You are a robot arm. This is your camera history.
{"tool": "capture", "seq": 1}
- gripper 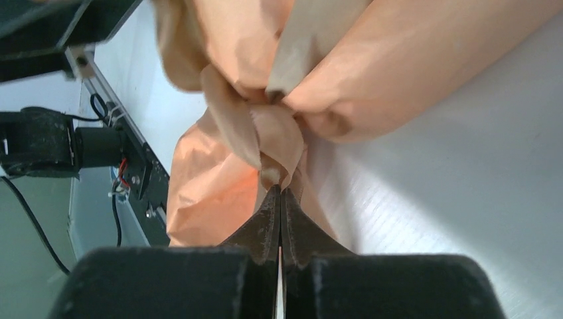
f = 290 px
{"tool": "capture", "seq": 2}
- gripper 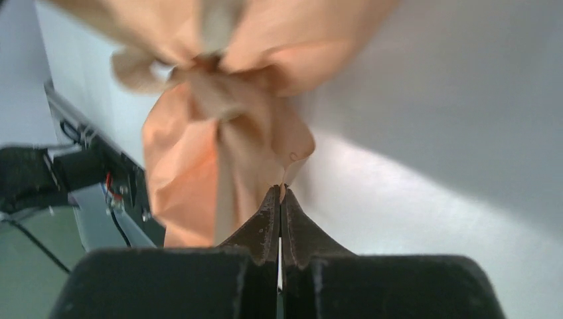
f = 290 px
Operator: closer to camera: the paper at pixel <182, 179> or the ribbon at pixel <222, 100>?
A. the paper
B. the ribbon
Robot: B
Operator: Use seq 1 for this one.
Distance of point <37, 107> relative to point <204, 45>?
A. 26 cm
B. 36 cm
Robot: B
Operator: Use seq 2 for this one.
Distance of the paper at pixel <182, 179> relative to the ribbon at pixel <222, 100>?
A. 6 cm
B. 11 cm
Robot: A
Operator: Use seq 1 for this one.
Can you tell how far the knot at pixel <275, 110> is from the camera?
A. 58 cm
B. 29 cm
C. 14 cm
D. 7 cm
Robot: C
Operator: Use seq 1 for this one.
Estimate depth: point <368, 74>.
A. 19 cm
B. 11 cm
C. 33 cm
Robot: B
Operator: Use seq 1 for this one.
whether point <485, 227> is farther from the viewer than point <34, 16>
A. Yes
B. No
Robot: A
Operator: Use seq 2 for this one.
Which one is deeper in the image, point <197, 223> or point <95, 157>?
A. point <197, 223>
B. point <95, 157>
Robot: B
